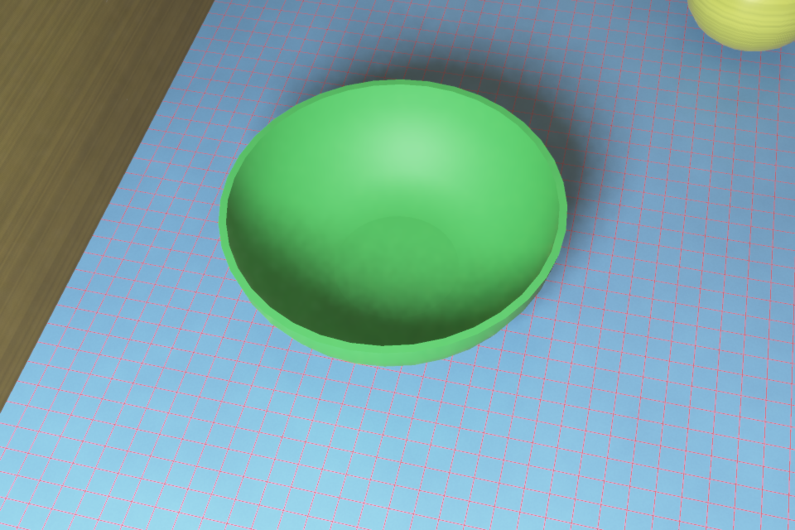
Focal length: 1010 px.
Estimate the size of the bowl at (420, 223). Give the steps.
Real size ≈ 13.4 cm
Edges: (219, 223), (566, 223)
Size in the image = 566 - 219 = 347 px
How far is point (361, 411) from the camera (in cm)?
39.6
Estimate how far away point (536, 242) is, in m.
0.410
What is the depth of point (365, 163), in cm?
45.0
